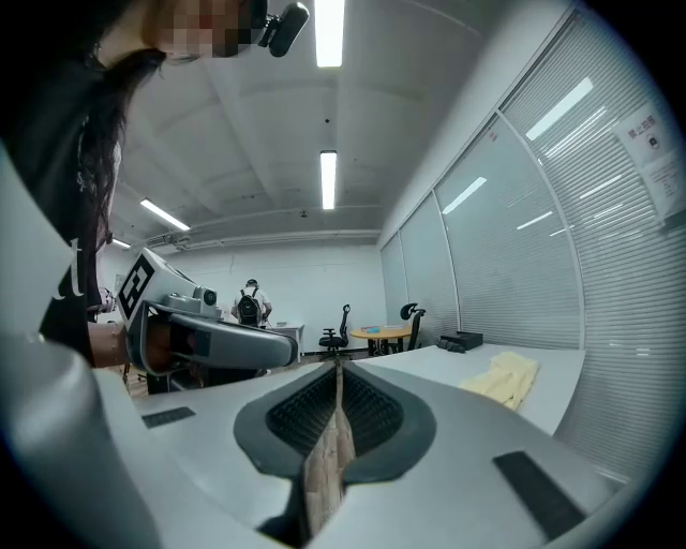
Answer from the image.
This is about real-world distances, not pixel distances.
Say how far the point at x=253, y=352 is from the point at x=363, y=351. Estimated: 3.69 m.
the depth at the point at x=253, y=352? Estimated at 0.10 m.
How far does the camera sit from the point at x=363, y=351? The point at x=363, y=351 sits about 3.41 m away.
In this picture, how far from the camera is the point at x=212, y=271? Roughly 3.55 m from the viewpoint.
